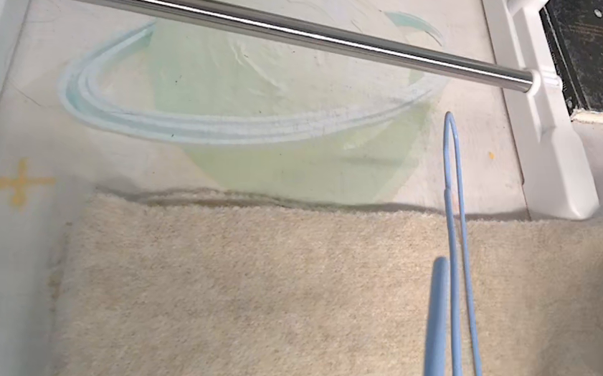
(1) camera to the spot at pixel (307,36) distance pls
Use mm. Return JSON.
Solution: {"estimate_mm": 320}
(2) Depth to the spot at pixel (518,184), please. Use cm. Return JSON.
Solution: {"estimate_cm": 35.7}
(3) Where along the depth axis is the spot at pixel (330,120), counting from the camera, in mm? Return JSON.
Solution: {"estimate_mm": 336}
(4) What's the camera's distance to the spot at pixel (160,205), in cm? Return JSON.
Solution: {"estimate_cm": 28.8}
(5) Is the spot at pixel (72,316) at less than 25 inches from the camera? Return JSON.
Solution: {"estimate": true}
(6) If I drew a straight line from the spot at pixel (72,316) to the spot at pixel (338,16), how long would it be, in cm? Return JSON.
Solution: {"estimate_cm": 24.8}
